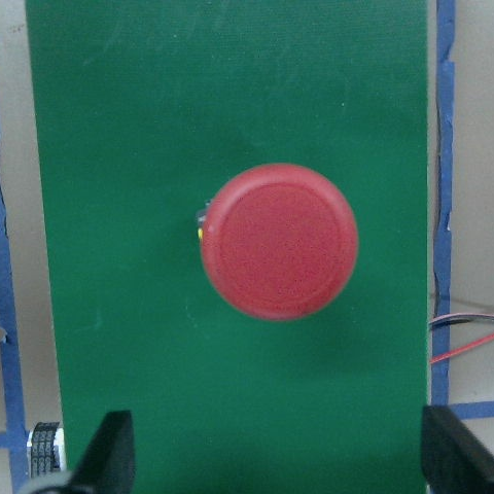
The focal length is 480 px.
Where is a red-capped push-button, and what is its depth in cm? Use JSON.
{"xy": [278, 241], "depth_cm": 14.2}
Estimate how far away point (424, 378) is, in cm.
19.5
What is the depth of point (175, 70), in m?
0.178
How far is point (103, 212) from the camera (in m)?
0.181
